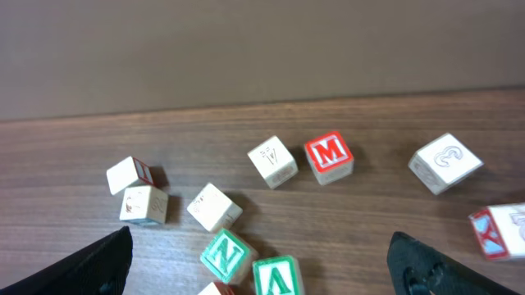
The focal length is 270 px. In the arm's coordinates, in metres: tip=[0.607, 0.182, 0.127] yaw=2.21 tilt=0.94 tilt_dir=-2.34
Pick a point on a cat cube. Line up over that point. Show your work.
Cat cube: at (212, 208)
Spot straight below the gripper: (294, 267)
Gap right in the image ≈ -0.066 m
Gap up in the image ≈ 0.045 m
Image right, in the arm's axes = (cos(yaw), sin(yaw)) = (cos(2.21), sin(2.21)) = (-0.597, 0.803)
Image up, in the arm's axes = (-sin(yaw), cos(yaw)) = (-0.803, -0.597)
Move = gap right · image right + gap up · image up = -0.066 · (-0.597, 0.803) + 0.045 · (-0.803, -0.597) = (0.003, -0.080) m
Target = tip + move = (0.607, 0.182) + (0.003, -0.080) = (0.610, 0.102) m
Distance to move = √(0.003² + (-0.080)²) = 0.080 m
Lined up before the move (within 0.02 m)? 0.080 ≥ 0.02, so no
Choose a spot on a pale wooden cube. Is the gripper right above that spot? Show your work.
Pale wooden cube: at (444, 162)
Spot straight below the gripper: (294, 267)
Gap right in the image ≈ 0.114 m
Gap up in the image ≈ 0.068 m
Image right, in the arm's axes = (cos(yaw), sin(yaw)) = (cos(2.21), sin(2.21)) = (-0.597, 0.803)
Image up, in the arm's axes = (-sin(yaw), cos(yaw)) = (-0.803, -0.597)
Move = gap right · image right + gap up · image up = 0.114 · (-0.597, 0.803) + 0.068 · (-0.803, -0.597) = (-0.123, 0.051) m
Target = tip + move = (0.607, 0.182) + (-0.123, 0.051) = (0.484, 0.233) m
Distance to move = √((-0.123)² + 0.051²) = 0.133 m
Lined up (within 0.02 m)? 0.133 ≥ 0.02, so no
